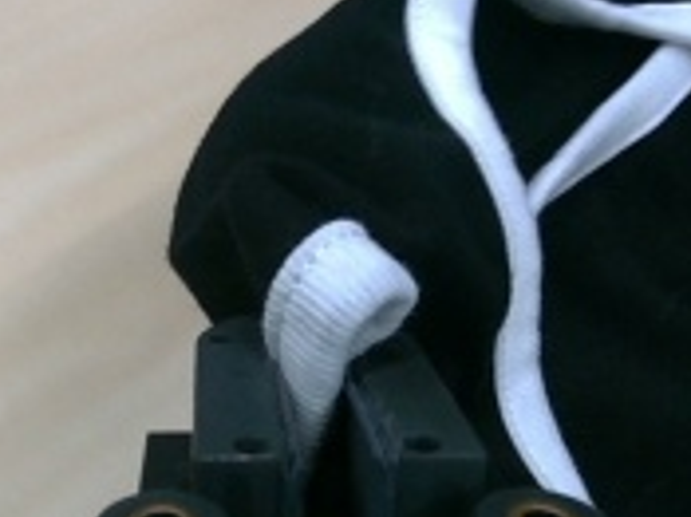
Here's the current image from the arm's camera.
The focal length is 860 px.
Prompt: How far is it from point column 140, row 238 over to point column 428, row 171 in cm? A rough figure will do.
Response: 13

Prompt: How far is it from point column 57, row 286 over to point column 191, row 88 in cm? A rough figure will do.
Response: 9

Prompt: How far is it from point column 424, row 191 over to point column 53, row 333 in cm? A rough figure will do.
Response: 13

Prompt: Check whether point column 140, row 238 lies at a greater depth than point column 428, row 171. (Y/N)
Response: Y

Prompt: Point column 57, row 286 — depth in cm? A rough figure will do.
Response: 25

